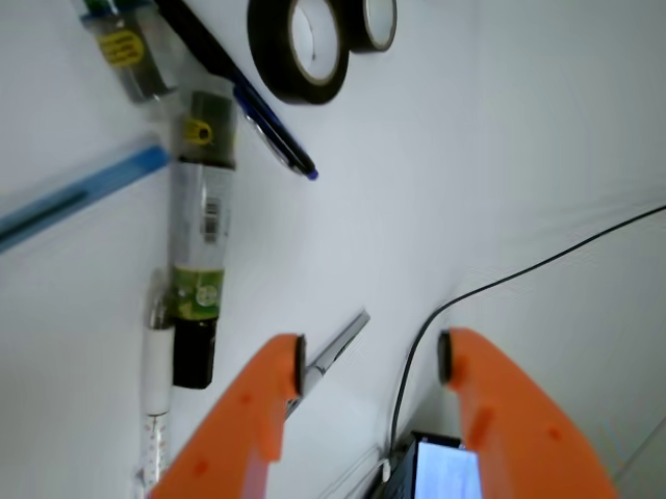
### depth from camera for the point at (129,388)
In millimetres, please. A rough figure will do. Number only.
149

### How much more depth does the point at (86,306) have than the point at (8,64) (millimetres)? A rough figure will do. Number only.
32

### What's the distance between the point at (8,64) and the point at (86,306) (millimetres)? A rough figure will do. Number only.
80

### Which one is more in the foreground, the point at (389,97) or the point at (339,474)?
point at (389,97)

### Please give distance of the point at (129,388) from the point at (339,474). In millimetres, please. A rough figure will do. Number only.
265

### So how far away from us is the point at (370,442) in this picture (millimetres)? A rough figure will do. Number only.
402

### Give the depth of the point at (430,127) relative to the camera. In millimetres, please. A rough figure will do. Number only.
373

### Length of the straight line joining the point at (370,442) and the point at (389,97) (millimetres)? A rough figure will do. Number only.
359

